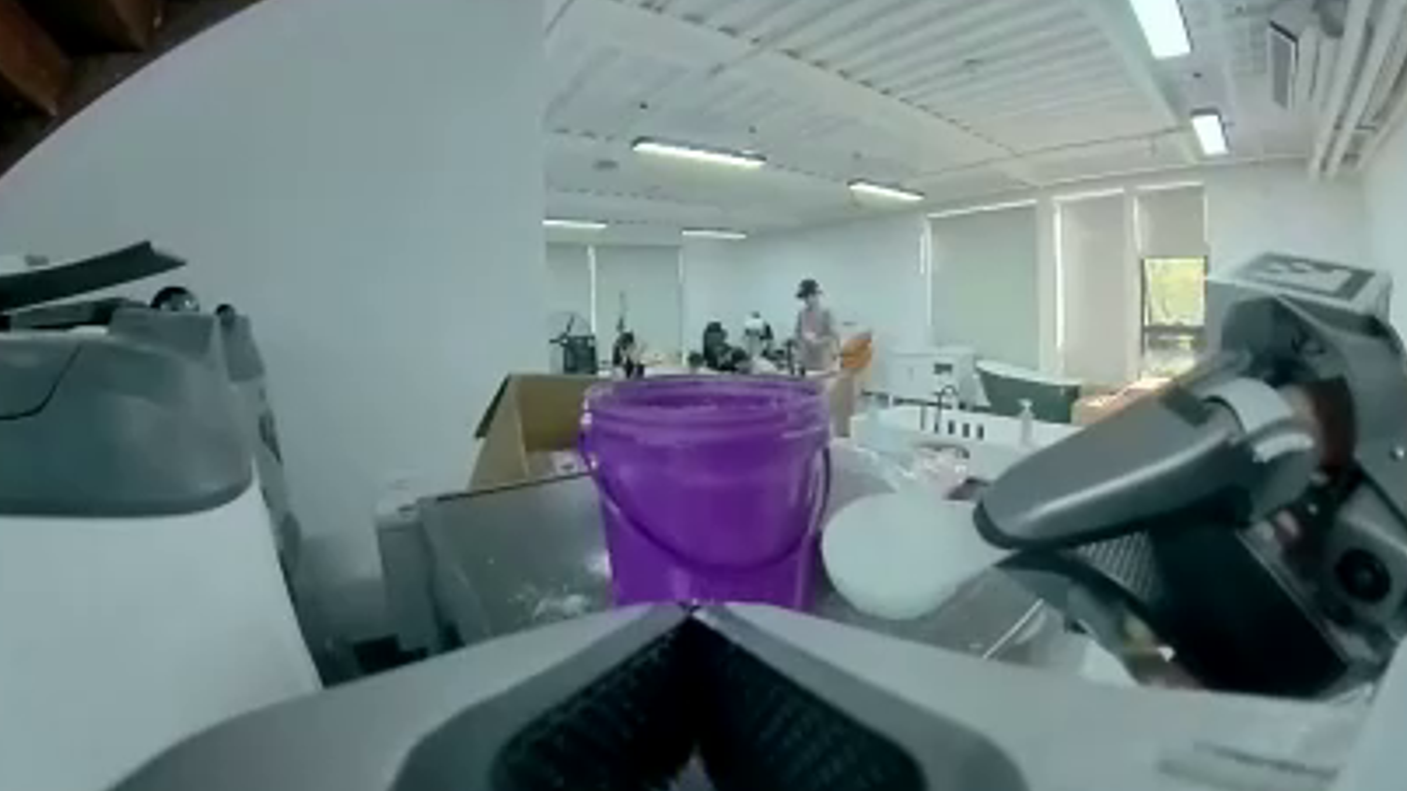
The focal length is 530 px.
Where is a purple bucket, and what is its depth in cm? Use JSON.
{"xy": [698, 491], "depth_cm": 28.0}
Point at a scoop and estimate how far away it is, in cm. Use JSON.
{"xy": [925, 551], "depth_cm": 14.4}
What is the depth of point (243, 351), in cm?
82.0
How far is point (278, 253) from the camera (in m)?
1.151
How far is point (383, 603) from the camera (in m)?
1.384
